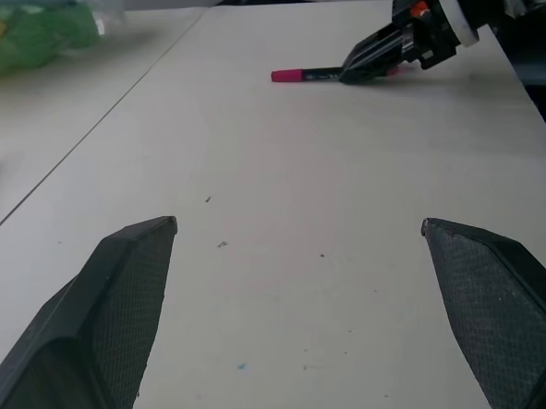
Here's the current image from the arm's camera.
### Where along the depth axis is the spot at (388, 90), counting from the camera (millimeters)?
320 mm

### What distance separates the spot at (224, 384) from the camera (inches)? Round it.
6 in

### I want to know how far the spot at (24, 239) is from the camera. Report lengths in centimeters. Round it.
22 cm

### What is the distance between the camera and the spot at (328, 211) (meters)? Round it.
0.22 m

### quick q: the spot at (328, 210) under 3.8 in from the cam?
No

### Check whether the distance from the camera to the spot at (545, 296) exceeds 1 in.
Yes

